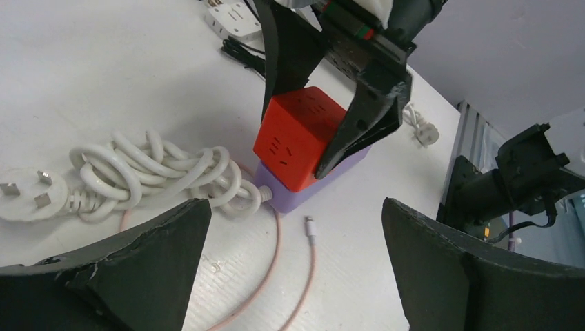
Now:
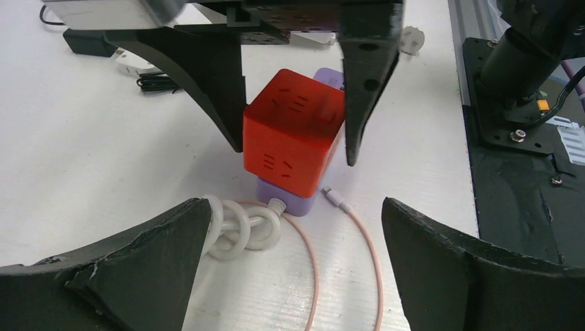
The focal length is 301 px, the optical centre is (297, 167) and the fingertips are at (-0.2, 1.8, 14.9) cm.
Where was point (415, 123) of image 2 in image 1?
[405, 197]
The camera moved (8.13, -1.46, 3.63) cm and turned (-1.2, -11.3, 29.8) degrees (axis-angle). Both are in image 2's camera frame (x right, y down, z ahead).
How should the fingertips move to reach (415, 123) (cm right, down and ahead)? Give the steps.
Match in image 1: (405, 197)
Lens distortion: small
Without the rotation = (405, 197) rotated by (1.2, 11.3, -29.8) degrees = (475, 114)
Disparity in x = 475 - 415 = 60 px
Pixels from centre = 475 - 297 = 178 px
Depth = (focal length * move right - pixels from centre * move ahead) / disparity = (301 * 8.13 - 178 * 3.63) / 60 = (2447.13 - 646.14) / 60 = 1800.99 / 60 = 30.0 cm
Right of the camera ~ 11.9 cm
Down from the camera ~ -4.5 cm
Offset = (right, down, depth) - fingertips = (11.9, -4.5, 30.0) - (-0.2, 1.8, 14.9) = (12.1, -6.3, 15.1) cm
Between the fingers? no
